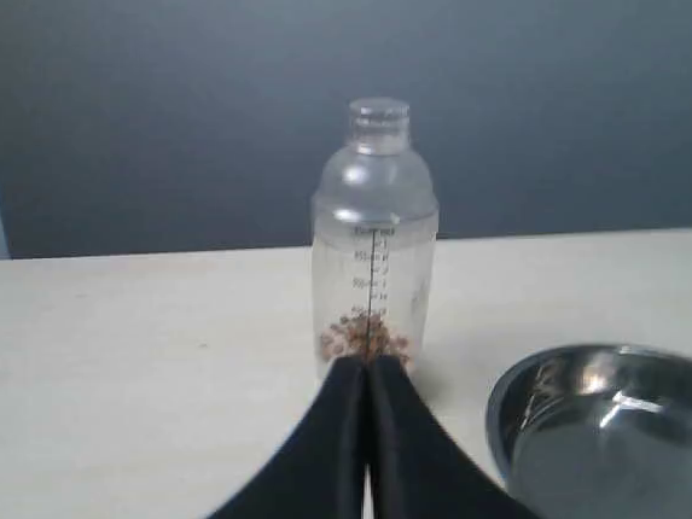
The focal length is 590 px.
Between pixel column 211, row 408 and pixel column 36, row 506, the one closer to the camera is pixel column 36, row 506.
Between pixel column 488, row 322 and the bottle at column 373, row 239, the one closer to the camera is the bottle at column 373, row 239.
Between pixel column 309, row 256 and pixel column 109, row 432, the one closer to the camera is pixel column 109, row 432.
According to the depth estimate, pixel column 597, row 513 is 375 mm from the camera.
